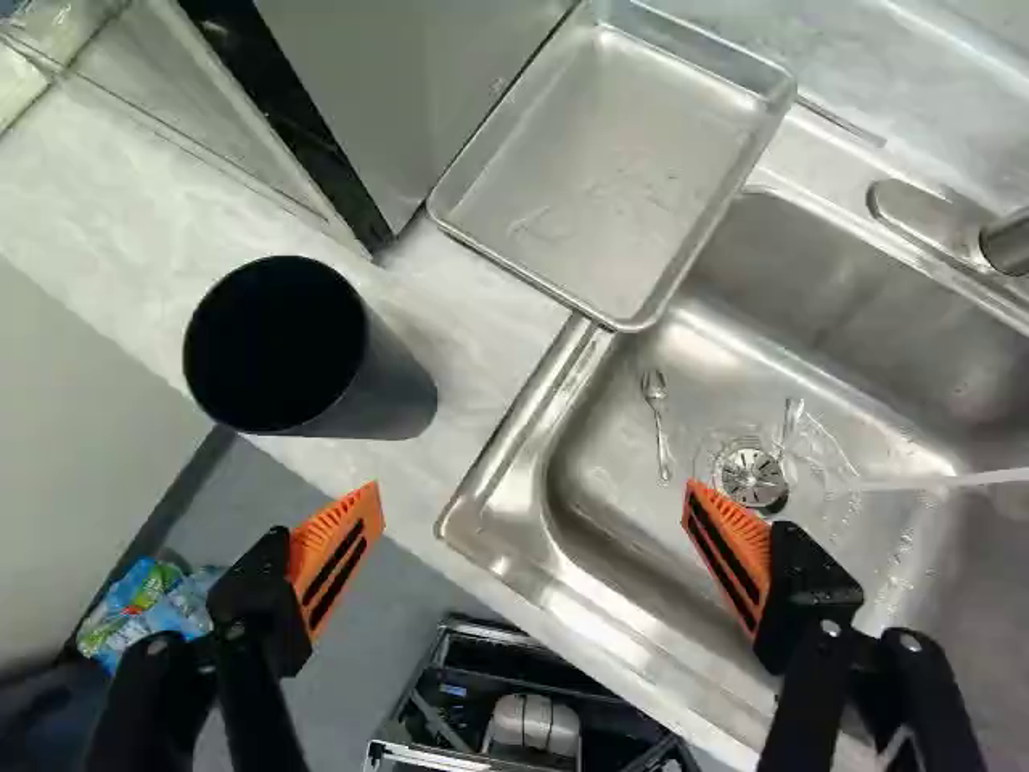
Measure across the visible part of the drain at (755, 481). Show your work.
Real size ≈ 11.3 cm
Edges: (723, 449), (782, 508)
Apparent size = √((782 - 723)² + (508 - 449)²) = 83 px
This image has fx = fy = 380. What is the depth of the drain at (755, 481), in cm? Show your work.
Depth = focal length · real size / apparent size = 380 · 11.3 / 83 = 51.7 cm
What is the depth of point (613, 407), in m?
0.551
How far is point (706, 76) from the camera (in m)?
0.390
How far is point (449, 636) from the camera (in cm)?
107.8
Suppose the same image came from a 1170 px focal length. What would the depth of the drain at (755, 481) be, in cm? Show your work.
Depth = focal length · real size / apparent size = 1170 · 11.3 / 83 = 159.3 cm
